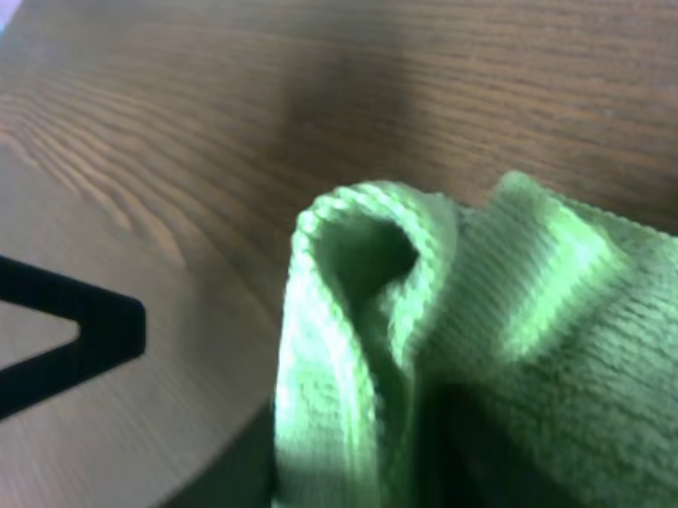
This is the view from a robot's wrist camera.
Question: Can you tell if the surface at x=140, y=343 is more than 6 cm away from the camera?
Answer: yes

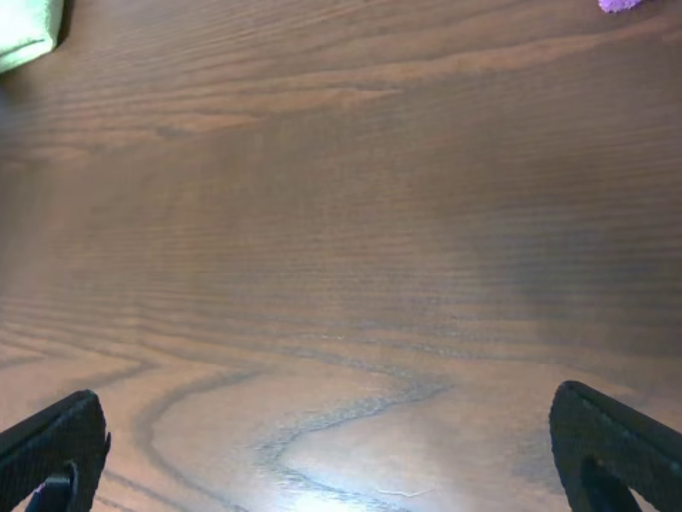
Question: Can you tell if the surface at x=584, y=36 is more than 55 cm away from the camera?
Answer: no

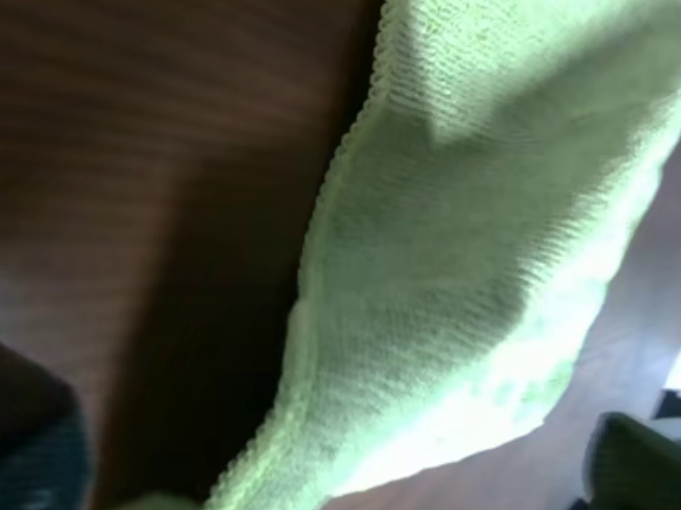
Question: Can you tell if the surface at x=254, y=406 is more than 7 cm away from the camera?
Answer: yes

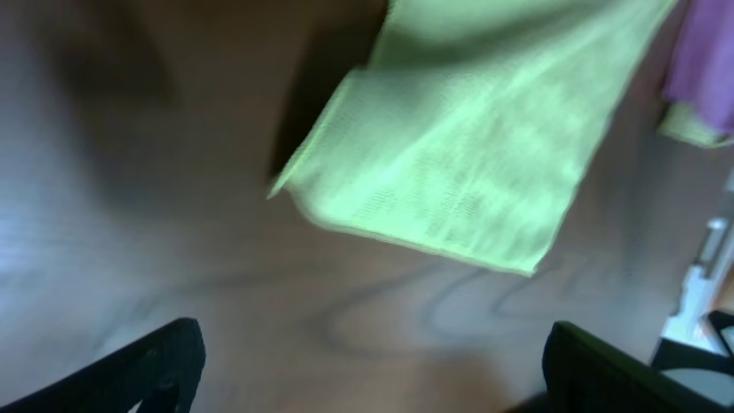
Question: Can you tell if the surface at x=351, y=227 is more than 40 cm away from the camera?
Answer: no

